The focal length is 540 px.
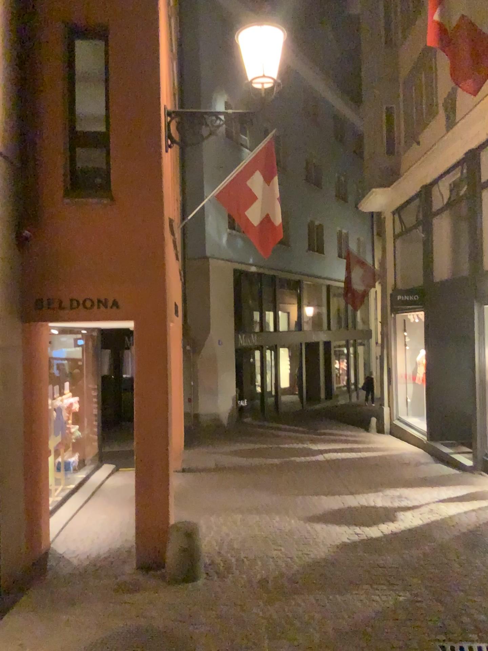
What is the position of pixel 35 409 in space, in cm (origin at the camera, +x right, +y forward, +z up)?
(-175, 457, -77)

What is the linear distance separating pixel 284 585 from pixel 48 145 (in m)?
4.08

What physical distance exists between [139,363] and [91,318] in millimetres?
584

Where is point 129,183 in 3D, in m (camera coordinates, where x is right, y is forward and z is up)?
(-0.99, 4.74, 1.18)

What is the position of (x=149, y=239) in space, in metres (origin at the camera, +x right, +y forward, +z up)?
(-0.81, 4.73, 0.69)

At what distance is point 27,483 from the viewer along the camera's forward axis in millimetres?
4438

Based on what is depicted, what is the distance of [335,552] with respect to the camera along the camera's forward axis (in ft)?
15.9

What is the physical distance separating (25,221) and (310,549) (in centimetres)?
381

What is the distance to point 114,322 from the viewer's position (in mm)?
4773

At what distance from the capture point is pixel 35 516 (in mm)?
4449

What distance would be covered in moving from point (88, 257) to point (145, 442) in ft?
5.46

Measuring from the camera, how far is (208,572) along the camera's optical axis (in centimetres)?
441

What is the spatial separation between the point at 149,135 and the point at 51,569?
3729mm

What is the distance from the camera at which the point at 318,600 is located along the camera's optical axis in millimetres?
3910

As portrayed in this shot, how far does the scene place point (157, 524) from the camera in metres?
4.52

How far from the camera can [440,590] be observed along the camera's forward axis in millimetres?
4105

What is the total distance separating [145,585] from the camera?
414 centimetres
